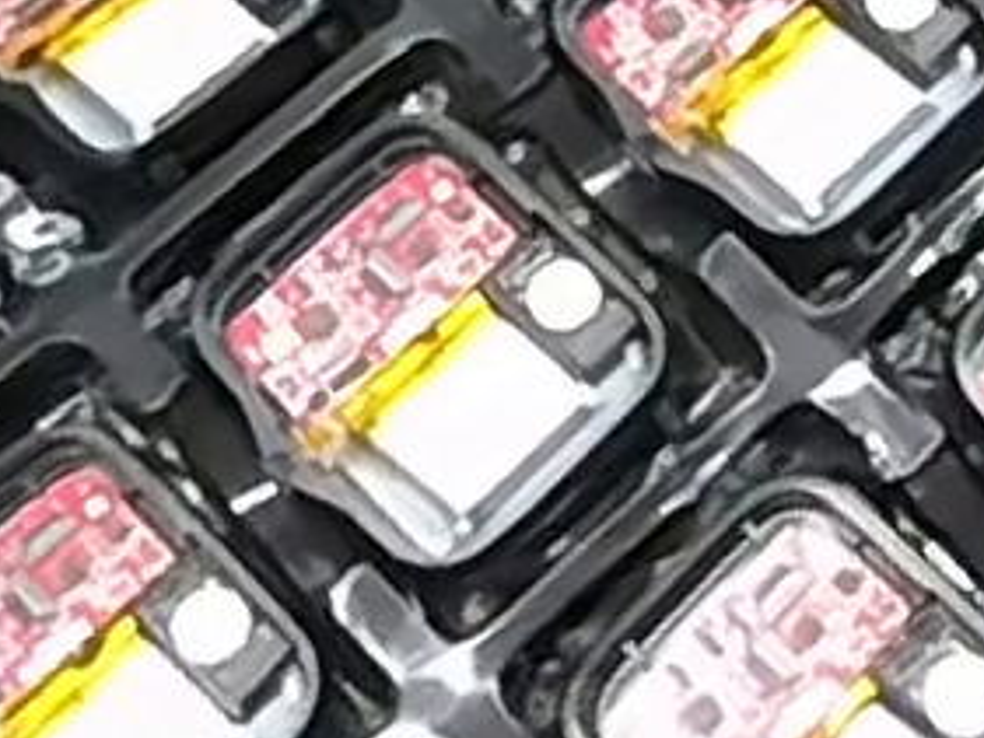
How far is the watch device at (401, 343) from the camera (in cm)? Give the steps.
Opposite edges: (284, 201), (564, 481)
Physical size ≈ 4.1 cm
Apparent size = √((564 − 284)² + (481 − 201)²) = 396 px
Focal length ≈ 2180 px
Distance from the camera = focal length × physical size / apparent size = 2180 × 4.1 / 396 = 22.6 cm
